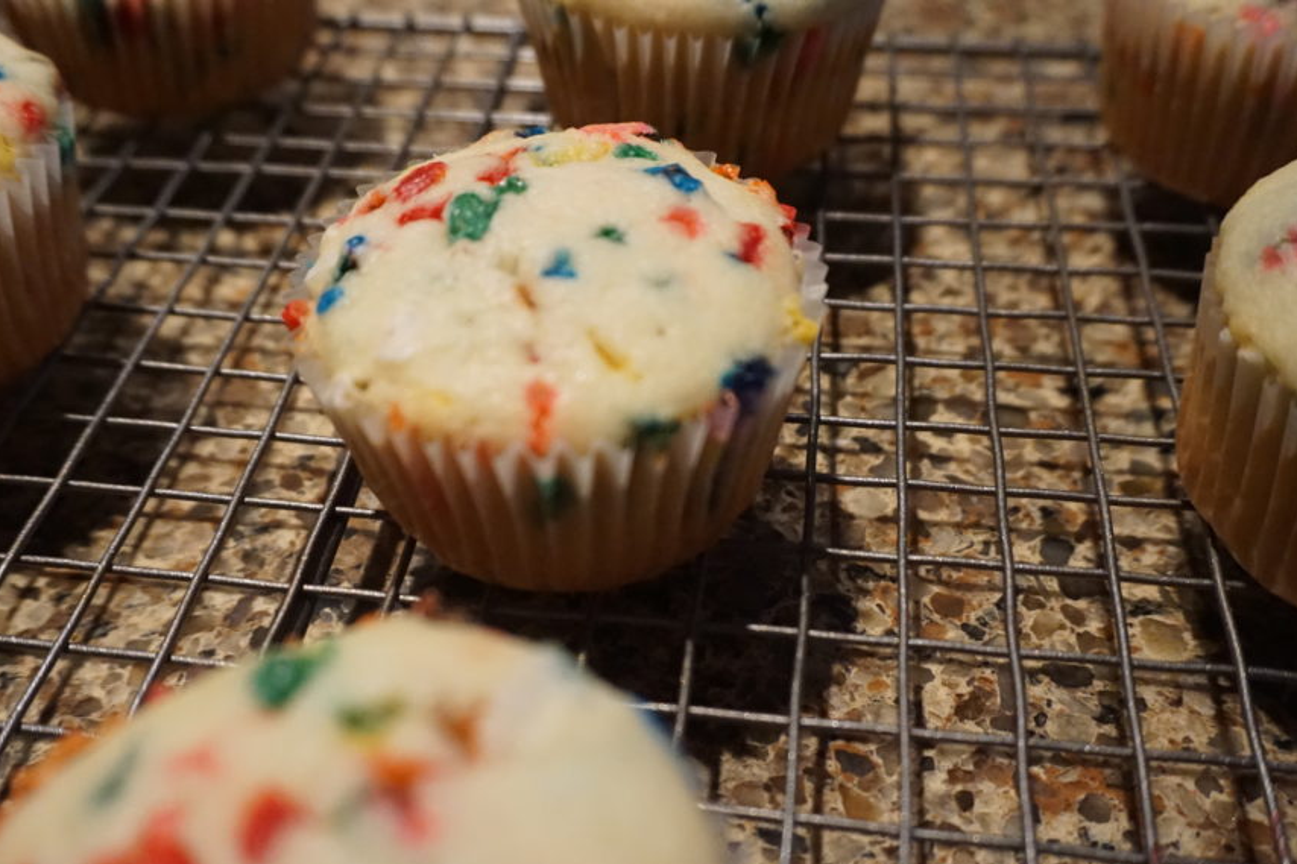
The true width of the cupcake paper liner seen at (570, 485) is 6.1 cm.
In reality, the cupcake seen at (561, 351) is 7.0 cm wide.
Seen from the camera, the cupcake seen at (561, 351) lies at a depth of 22.5 cm.
